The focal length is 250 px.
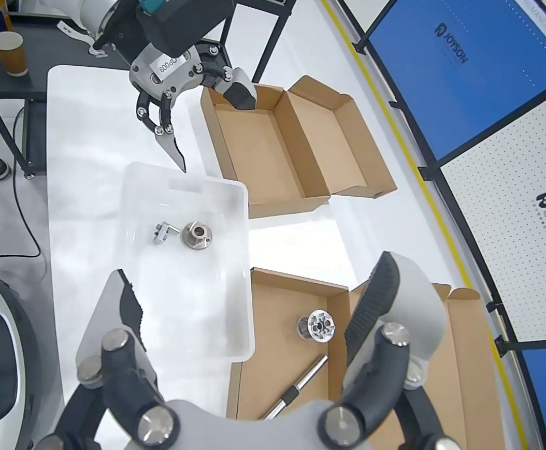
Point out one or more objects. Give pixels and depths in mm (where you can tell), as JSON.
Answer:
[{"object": "clear plastic bin", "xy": [245, 204]}, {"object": "small bracket", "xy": [162, 229], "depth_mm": 436}, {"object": "steel rod", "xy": [294, 388], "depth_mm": 416}, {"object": "flanged metal hub", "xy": [195, 234], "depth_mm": 445}, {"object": "paper cup", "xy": [6, 51], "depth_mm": 539}]

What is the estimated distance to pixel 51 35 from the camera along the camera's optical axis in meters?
0.722

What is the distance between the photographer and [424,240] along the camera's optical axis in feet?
5.700

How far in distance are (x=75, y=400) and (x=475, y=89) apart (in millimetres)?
2467

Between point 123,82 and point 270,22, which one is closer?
point 123,82

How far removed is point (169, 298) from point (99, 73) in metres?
0.519

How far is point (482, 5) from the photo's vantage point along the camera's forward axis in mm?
1673

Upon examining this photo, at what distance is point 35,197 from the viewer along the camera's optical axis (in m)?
0.893

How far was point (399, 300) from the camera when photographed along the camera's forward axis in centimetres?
8.0

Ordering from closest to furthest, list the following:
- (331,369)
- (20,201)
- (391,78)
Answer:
(331,369)
(20,201)
(391,78)

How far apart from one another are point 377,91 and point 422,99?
38.2 cm

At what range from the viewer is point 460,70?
184.3 cm

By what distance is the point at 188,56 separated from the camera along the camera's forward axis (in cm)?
27.2

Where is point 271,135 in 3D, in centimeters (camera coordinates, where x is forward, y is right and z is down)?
(68.2, -1.0, -23.1)

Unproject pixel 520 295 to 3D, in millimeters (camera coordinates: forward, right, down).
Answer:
(1599, 1618, 460)

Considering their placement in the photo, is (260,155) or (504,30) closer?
(260,155)

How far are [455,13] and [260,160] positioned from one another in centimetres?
225.8

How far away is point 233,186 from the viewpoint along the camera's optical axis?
0.447 m
